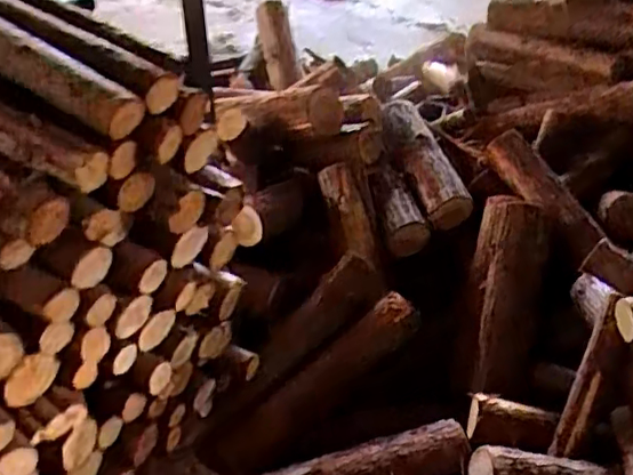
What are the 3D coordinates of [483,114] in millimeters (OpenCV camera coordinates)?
(515, -378, 2063)

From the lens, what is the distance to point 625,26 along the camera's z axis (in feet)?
6.939

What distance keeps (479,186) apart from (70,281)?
4.066ft

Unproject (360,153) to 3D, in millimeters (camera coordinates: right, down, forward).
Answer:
(119, -228, 1835)

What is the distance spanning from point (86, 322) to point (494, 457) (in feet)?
2.398

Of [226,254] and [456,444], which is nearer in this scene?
[226,254]

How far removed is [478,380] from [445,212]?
0.422m

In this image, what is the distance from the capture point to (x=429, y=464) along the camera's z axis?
136.9 centimetres

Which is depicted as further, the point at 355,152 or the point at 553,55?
the point at 553,55

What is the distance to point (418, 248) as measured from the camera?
5.668 feet

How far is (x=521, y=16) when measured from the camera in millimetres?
2036

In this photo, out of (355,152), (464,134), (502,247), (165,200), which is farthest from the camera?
(464,134)

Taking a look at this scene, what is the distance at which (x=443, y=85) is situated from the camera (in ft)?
7.686

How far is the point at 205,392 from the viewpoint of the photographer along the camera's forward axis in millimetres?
1433

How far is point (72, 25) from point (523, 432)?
43.98 inches

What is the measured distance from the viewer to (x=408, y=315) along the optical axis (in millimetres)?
1589

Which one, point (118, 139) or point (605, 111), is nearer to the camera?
point (118, 139)

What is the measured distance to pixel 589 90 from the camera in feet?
6.283

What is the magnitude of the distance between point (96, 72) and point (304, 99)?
79.0 centimetres

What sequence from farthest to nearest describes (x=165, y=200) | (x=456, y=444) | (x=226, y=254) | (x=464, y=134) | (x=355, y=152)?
(x=464, y=134)
(x=355, y=152)
(x=456, y=444)
(x=226, y=254)
(x=165, y=200)

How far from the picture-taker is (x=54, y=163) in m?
0.947

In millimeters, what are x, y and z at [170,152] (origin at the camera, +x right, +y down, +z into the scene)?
(-210, -123, 997)

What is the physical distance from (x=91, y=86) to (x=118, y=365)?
0.472 m
